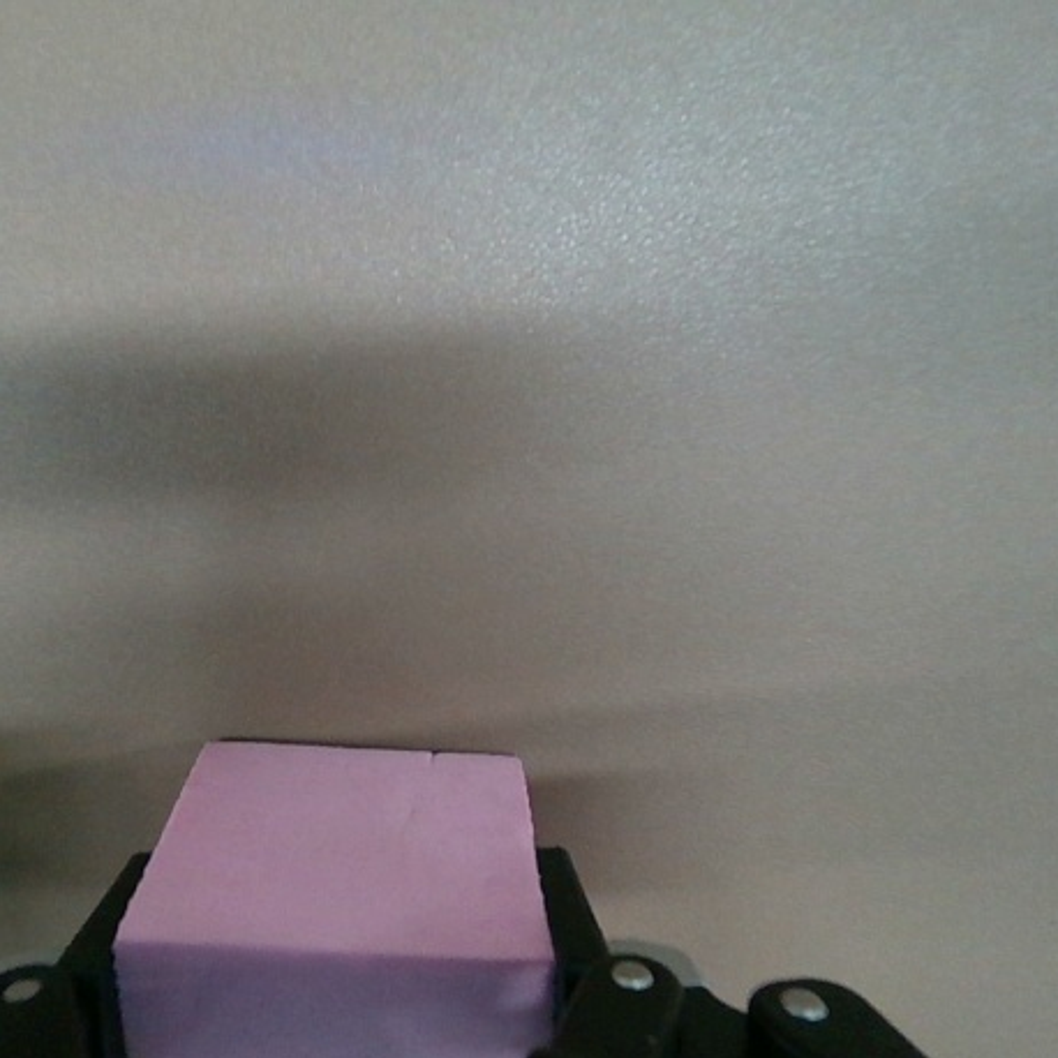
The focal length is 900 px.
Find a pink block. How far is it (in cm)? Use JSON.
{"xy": [336, 929], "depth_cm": 12.3}
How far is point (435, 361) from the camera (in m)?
0.154
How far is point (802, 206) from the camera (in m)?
0.145
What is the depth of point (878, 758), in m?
0.170
